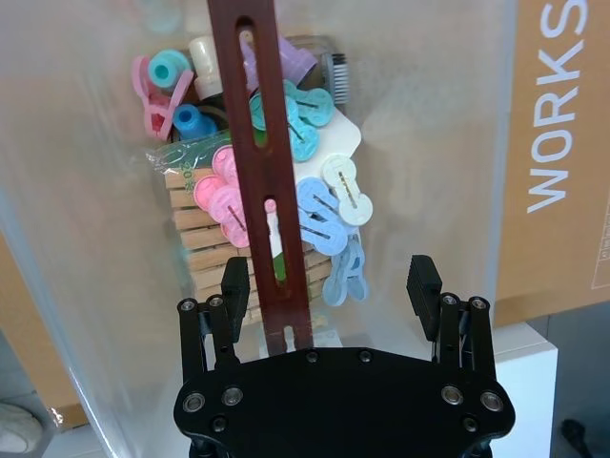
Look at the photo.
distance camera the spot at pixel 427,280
~16.2 cm
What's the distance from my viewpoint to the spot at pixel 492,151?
~30.3 cm
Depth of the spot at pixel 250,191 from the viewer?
~11.4 cm
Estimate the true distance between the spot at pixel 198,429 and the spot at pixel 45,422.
~113.0 cm
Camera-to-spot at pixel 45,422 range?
~93.8 cm
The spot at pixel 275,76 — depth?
~11.7 cm
